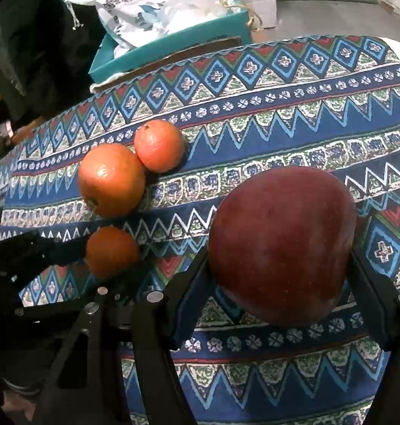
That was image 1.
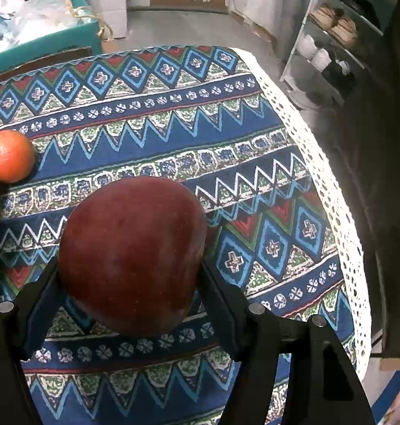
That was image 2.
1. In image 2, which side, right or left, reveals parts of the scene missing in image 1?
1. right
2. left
1
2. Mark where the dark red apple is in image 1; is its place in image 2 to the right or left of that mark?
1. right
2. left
2
